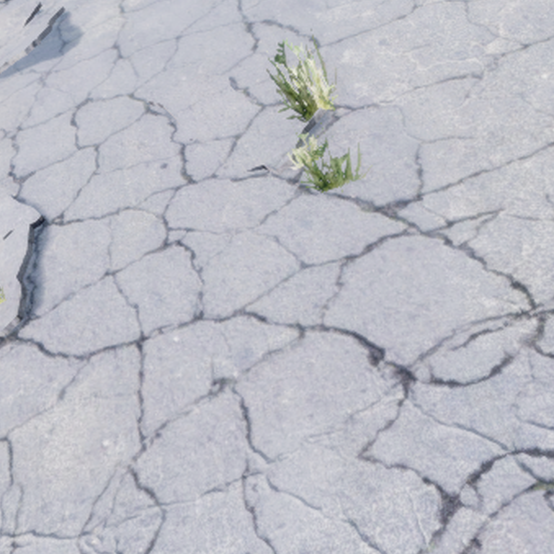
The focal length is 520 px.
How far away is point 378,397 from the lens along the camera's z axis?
2.11 m

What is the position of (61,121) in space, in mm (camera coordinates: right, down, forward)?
(-1641, -1189, 4195)

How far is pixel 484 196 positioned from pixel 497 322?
2.35 ft

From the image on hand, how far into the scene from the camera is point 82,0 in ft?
18.0

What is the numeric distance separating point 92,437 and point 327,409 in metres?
1.11

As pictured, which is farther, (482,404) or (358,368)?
(358,368)

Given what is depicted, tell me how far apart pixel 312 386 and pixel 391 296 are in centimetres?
55

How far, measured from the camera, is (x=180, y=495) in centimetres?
215

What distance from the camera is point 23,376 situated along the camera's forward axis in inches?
110

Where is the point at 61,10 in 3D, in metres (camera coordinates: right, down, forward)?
(-2.06, -2.57, 5.29)

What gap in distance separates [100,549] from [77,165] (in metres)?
2.58

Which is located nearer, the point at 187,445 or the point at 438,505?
the point at 438,505

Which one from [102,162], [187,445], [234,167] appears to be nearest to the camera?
[187,445]

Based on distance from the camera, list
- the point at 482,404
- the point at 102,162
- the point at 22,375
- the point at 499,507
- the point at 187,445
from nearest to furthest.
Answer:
the point at 499,507 < the point at 482,404 < the point at 187,445 < the point at 22,375 < the point at 102,162

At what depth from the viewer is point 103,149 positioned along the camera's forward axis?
380 centimetres

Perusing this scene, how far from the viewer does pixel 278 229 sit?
284 centimetres

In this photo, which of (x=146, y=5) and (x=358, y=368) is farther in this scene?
(x=146, y=5)

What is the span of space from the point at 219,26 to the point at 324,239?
100 inches

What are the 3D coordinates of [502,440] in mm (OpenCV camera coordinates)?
(842, 608, 1869)

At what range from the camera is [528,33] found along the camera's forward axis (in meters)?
3.14

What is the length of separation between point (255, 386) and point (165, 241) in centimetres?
114

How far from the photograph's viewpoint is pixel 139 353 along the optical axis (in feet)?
8.66

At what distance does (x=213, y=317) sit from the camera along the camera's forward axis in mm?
2625
